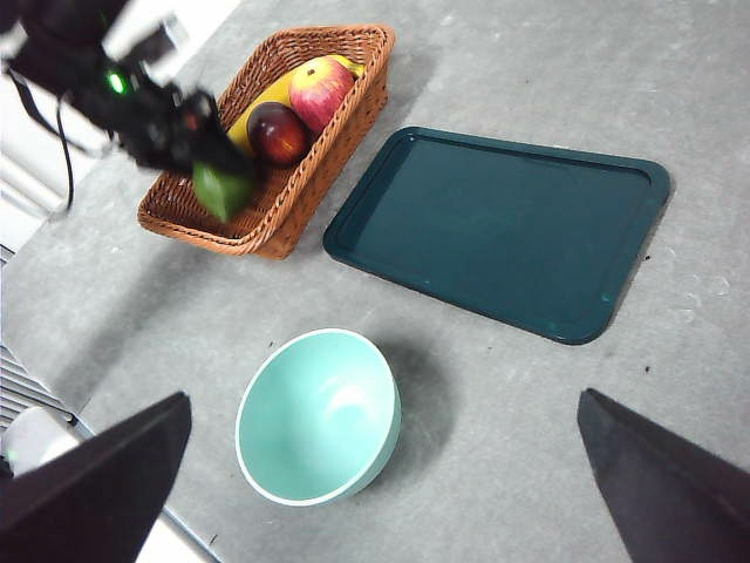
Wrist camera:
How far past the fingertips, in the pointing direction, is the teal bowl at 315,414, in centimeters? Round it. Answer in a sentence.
For the fingertips to be even with the teal bowl at 315,414, the arm must advance 24 cm.
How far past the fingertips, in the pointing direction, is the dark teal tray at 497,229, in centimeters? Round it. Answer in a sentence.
For the fingertips to be even with the dark teal tray at 497,229, the arm must advance 32 cm.
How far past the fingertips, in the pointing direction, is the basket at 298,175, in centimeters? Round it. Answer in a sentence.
For the fingertips to be even with the basket at 298,175, the arm must advance 38 cm.
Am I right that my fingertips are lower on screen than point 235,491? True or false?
False.
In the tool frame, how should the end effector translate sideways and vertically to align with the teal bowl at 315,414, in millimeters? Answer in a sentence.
In the end effector's frame, pointing the fingers straight at the teal bowl at 315,414 calls for a shift of 53 mm to the left and 172 mm down.
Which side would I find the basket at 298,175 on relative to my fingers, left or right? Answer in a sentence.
Relative to my fingers, the basket at 298,175 is on my left.
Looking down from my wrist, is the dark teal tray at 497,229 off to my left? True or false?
false
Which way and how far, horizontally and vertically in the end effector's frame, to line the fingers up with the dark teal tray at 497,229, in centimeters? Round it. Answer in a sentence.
Aligning the claw with the dark teal tray at 497,229 in the gripper frame takes 9 cm to the right and 5 cm down.
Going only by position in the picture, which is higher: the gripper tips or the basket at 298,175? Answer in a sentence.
In the picture, the basket at 298,175 appears higher than the gripper tips.
